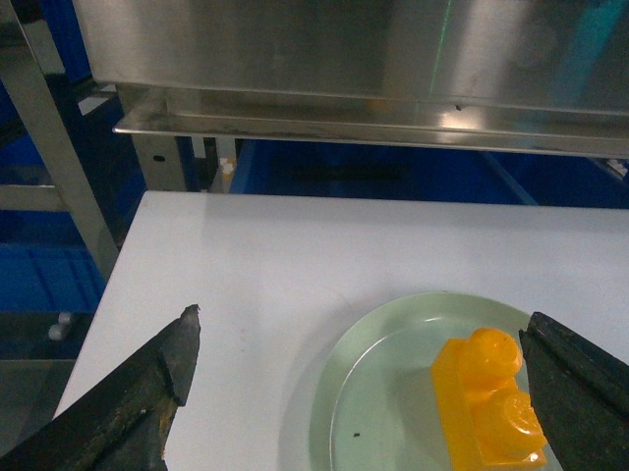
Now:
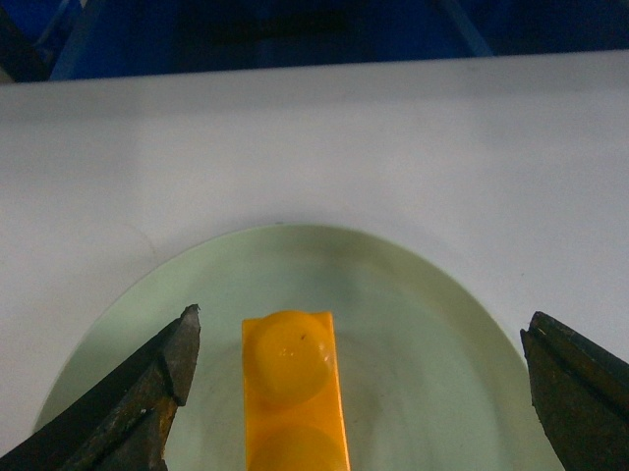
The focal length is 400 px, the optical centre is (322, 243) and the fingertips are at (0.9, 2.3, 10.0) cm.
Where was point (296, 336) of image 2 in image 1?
[501, 337]
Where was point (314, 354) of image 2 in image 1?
[514, 348]
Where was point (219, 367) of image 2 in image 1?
[408, 384]
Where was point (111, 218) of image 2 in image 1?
[315, 283]
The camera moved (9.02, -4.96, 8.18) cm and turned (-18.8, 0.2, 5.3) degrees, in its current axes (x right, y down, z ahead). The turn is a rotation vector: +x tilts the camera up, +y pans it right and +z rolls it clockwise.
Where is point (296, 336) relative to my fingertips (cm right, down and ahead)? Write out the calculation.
Match in image 1: (501, 337)
Lens distortion: small
With the camera's turn undone = (501, 337) rotated by (18.8, -0.2, -5.3) degrees = (498, 188)
Shift in x = 498 − 296 = 202 px
Pixels from centre = 498 − 322 = 176 px
Depth = (focal length × move right − pixels from centre × move ahead) ÷ shift = (400 × 9.02 − 176 × 8.18) ÷ 202 = (3608 − 1439.68) ÷ 202 = 2168.32 ÷ 202 = 10.7 cm
Right of the camera = (x − centre x) × depth ÷ focal length = (296 − 322) × 10.7 ÷ 400 = -0.7 cm
Down from the camera = (y − centre y) × depth ÷ focal length = (336 − 243) × 10.7 ÷ 400 = 2.5 cm
Offset = (right, down, depth) − fingertips = (-0.7, 2.5, 10.7) − (0.9, 2.3, 10.0) = (-1.6, 0.2, 0.7) cm
Would the fingertips close on that exact spot? yes
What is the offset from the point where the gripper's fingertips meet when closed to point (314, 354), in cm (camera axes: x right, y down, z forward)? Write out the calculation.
Match in image 1: (514, 348)
Lens distortion: small
With the camera's turn undone = (514, 348) rotated by (18.8, -0.2, -5.3) degrees = (510, 197)
Shift in x = 510 − 314 = 196 px
Pixels from centre = 510 − 322 = 188 px
Depth = (focal length × move right − pixels from centre × move ahead) ÷ shift = (400 × 9.02 − 188 × 8.18) ÷ 196 = (3608 − 1537.84) ÷ 196 = 2070.16 ÷ 196 = 10.6 cm
Right of the camera = (x − centre x) × depth ÷ focal length = (314 − 322) × 10.6 ÷ 400 = -0.2 cm
Down from the camera = (y − centre y) × depth ÷ focal length = (354 − 243) × 10.6 ÷ 400 = 2.9 cm
Offset = (right, down, depth) − fingertips = (-0.2, 2.9, 10.6) − (0.9, 2.3, 10.0) = (-1.1, 0.6, 0.6) cm
Would the fingertips close on that exact spot? yes
